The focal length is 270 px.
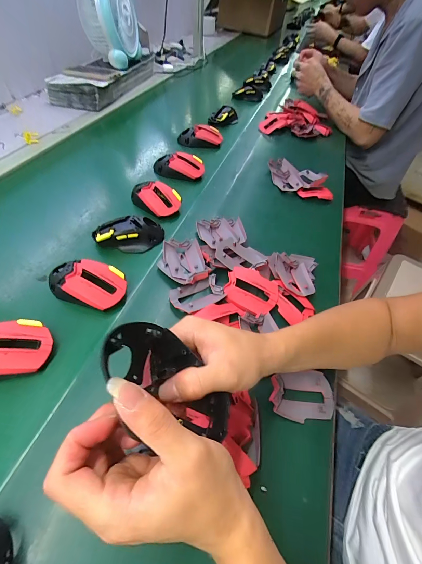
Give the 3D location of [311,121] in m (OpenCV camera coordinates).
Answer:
(0.311, -0.497, 0.852)

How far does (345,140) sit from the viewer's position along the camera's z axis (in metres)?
0.838

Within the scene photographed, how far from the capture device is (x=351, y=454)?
393mm

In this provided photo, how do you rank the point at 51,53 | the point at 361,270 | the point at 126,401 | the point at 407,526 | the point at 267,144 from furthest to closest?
the point at 361,270 > the point at 51,53 > the point at 267,144 > the point at 407,526 > the point at 126,401

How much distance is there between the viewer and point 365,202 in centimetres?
101.3

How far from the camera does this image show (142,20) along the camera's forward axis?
121.1 centimetres

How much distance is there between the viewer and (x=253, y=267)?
437 millimetres

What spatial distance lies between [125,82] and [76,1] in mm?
206

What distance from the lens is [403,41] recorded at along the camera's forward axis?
0.655 meters

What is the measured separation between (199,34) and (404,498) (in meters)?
1.730

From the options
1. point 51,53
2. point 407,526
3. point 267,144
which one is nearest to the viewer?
point 407,526

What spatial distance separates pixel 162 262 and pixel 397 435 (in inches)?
16.72

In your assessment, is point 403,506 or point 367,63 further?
point 367,63

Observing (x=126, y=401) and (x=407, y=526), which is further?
(x=407, y=526)

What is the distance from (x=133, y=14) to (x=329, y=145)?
717 millimetres

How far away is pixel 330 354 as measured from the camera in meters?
0.309

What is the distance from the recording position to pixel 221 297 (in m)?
0.406

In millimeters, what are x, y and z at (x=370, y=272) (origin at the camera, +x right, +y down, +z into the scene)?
(725, -43, 1242)

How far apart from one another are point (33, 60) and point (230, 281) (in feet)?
3.697

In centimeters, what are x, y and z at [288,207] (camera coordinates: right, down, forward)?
(16.9, -16.2, 59.4)

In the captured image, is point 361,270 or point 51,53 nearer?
point 51,53

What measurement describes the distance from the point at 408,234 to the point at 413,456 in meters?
1.360

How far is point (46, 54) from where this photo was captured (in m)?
0.918
